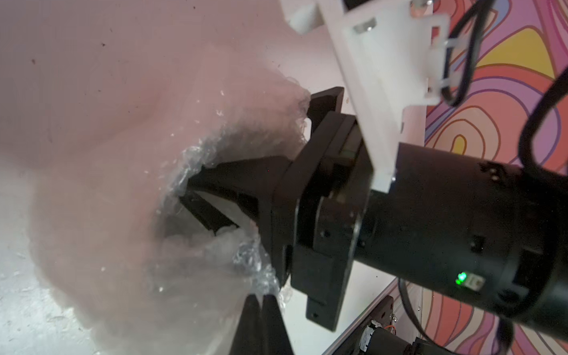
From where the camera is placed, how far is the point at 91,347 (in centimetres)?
16.3

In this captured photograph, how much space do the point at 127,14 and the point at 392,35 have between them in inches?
5.90

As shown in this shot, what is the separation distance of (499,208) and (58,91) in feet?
0.670

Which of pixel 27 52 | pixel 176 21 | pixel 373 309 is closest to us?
pixel 27 52

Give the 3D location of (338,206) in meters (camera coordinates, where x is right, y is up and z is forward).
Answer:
(0.017, -0.008, 0.087)

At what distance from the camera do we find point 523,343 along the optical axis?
575 mm

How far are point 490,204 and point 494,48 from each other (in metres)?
0.594

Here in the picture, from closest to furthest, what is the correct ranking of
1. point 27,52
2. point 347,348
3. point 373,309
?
point 27,52, point 347,348, point 373,309

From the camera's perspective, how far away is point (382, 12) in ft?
0.264

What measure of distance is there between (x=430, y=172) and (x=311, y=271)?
58 mm

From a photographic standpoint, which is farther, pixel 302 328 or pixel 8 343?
pixel 302 328

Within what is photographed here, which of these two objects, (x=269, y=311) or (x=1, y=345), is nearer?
(x=269, y=311)

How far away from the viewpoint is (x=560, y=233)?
9.7cm

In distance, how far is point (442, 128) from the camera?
2.030 ft

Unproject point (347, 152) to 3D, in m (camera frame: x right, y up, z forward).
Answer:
(0.025, 0.009, 0.109)

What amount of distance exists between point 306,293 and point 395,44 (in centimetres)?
9.2

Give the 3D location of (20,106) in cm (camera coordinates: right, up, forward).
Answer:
(-13.2, 3.3, 11.9)

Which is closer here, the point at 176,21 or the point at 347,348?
the point at 176,21

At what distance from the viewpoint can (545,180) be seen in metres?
0.104

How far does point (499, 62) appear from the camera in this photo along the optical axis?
0.538m

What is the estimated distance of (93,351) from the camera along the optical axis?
0.541ft

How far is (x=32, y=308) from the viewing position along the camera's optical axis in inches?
5.43
